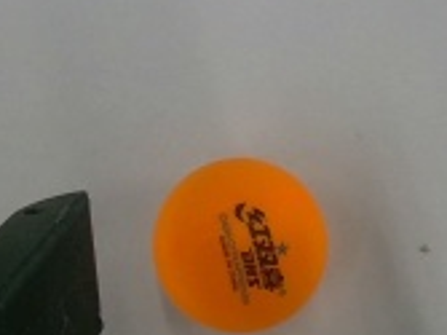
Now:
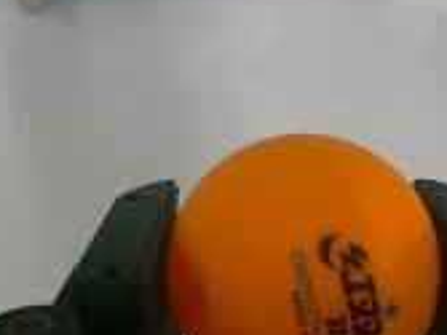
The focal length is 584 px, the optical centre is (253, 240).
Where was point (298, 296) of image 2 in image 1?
moved
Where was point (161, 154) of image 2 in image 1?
[74, 81]
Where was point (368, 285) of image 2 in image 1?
moved
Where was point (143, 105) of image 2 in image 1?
[35, 10]
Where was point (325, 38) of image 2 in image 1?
out of view
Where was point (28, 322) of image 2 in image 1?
on the gripper
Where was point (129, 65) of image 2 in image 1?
out of view
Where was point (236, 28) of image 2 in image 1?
out of view
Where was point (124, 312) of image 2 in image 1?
on the gripper
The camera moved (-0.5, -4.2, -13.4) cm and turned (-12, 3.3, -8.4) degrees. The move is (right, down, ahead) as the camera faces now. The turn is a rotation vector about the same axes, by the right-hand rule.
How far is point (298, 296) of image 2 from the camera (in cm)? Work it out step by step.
Match in image 1: it moved, so can't triangulate
Estimated depth ≈ 8.0 cm
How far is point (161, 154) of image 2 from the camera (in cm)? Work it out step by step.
Match in image 1: (74, 81)
Lens distortion: small
With the camera's turn undone = (74, 81) rotated by (12, -3.3, 8.4) degrees = (56, -96)
Shift in y = -96 − 154 = -250 px
Pixels from centre = -96 − 240 = -336 px
Depth = (focal length × move down − pixels from centre × move ahead) ÷ shift = (584 × (-4.2) − (-336) × (-13.4)) ÷ (-250) = (-2452.8 − 4502.4) ÷ (-250) = -6955.2 ÷ (-250) = 27.8 cm
